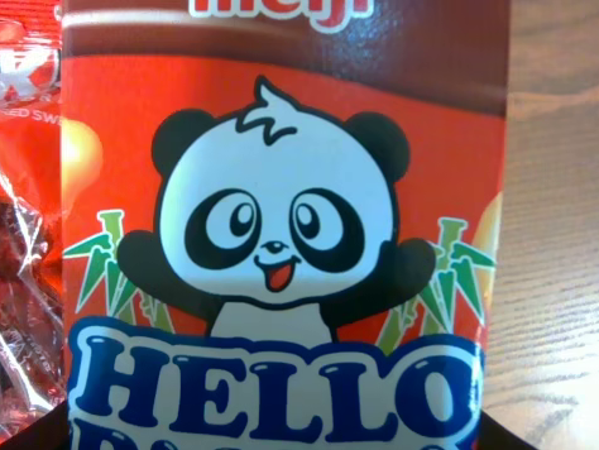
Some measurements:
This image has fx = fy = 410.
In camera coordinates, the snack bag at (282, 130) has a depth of 6 centimeters.
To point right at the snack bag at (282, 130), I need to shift 0 centimeters right and 6 centimeters up.
